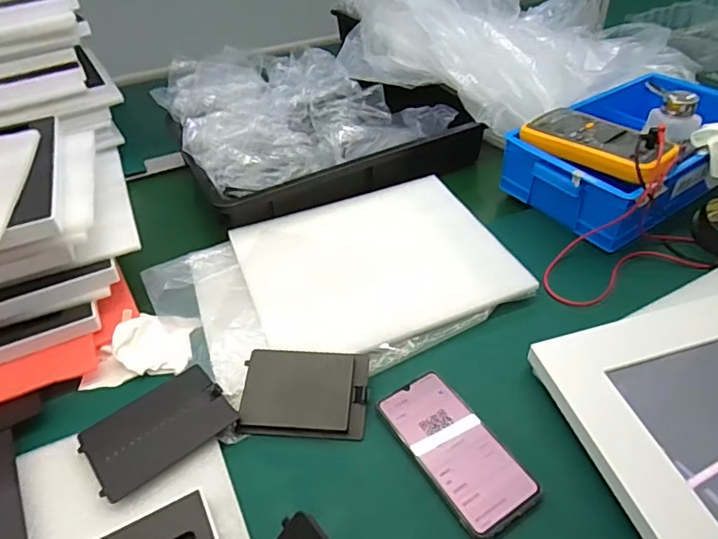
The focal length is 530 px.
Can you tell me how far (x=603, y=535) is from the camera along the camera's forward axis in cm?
39.7

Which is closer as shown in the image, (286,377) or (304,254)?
(286,377)

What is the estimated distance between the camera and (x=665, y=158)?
0.591 metres

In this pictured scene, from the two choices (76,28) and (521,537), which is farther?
(76,28)

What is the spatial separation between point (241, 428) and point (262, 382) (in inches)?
1.76

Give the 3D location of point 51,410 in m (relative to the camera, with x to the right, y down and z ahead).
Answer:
(-0.288, 0.132, 0.502)

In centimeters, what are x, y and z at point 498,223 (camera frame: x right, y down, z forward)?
(19.9, -6.6, 74.6)

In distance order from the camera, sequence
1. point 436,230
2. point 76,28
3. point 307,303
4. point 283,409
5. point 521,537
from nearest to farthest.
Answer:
1. point 521,537
2. point 283,409
3. point 307,303
4. point 436,230
5. point 76,28

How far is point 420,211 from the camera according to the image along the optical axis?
0.687m

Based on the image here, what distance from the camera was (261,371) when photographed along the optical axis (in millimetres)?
510

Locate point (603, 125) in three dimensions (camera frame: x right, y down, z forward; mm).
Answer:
(308, -181, 654)

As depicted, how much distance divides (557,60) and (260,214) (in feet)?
1.644

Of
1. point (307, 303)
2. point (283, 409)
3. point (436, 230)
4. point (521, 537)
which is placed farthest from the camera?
point (436, 230)

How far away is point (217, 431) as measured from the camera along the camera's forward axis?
1.570ft

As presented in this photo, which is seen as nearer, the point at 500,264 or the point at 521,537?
the point at 521,537

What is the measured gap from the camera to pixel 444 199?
0.700 metres

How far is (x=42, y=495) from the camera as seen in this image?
1.440 ft

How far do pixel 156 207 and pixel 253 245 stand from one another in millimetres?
302

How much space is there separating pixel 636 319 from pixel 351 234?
337 millimetres

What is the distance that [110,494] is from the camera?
0.434 m

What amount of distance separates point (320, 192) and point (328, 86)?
8.10 inches

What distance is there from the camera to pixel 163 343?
1.827 ft

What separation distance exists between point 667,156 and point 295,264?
17.68 inches
